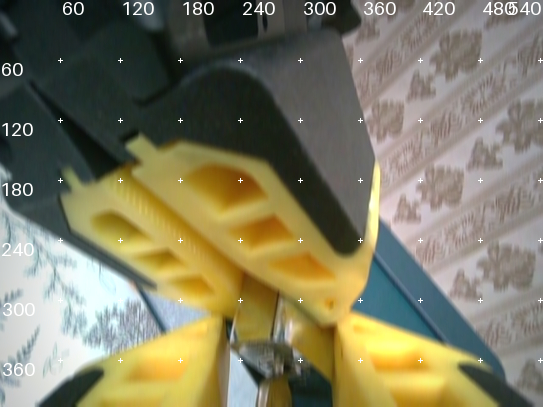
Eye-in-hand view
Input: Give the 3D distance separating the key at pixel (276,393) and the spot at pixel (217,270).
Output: Approximately 0.039 metres
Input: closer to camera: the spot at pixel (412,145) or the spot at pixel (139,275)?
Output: The spot at pixel (139,275)
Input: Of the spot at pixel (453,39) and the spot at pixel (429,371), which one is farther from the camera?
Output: The spot at pixel (453,39)
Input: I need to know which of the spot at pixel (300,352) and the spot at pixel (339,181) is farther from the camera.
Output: The spot at pixel (300,352)
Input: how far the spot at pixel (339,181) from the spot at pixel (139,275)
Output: Approximately 0.049 metres
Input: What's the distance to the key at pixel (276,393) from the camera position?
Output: Approximately 0.083 metres
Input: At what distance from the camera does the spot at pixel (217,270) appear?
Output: Approximately 0.068 metres
